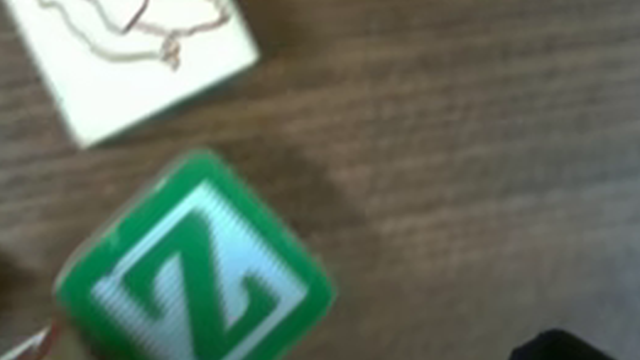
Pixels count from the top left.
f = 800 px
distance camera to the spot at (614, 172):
16 cm
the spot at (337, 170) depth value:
15 cm
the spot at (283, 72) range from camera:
15 cm
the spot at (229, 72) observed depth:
11 cm
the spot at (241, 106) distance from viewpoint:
15 cm
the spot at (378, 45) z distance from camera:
15 cm
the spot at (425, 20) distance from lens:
15 cm
